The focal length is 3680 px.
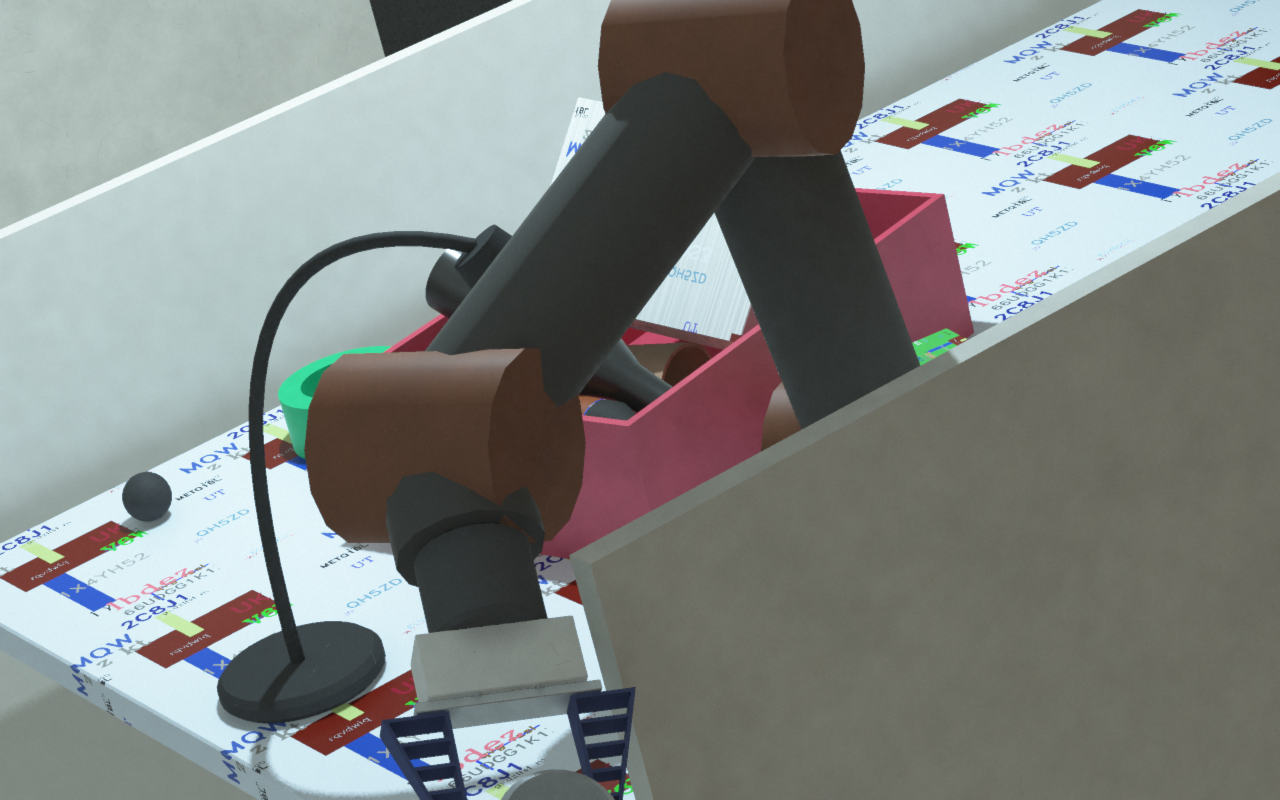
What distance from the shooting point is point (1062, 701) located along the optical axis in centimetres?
217.7

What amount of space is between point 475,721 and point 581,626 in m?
0.64

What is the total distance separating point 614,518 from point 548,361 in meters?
0.63

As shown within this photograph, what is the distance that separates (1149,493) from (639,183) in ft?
1.23

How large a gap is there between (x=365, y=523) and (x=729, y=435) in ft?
2.24

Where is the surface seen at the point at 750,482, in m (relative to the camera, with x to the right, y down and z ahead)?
(0.060, 0.045, 2.004)

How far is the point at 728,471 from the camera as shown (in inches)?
79.40

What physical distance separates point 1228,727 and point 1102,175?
37.69 inches

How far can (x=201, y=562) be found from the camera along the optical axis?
112.04 inches

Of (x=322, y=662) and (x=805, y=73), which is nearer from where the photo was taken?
(x=805, y=73)

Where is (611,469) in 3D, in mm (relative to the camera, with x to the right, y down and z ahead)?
(-20, 50, 2624)

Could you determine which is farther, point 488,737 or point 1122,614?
point 488,737

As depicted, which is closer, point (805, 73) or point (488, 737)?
point (805, 73)

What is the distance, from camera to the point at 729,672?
202.3cm

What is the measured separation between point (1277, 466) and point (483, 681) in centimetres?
56.8

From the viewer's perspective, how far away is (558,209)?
2.05 m

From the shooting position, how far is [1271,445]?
2.24 meters

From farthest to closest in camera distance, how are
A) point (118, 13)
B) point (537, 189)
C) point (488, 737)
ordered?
1. point (118, 13)
2. point (537, 189)
3. point (488, 737)

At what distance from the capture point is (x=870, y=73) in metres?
3.45

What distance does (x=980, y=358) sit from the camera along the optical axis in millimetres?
2084

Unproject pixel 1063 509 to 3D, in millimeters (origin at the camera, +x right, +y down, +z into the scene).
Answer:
(247, 64, 2145)

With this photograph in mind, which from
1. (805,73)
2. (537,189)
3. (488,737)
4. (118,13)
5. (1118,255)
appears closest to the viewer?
(805,73)

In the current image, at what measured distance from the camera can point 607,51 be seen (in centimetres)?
208.9
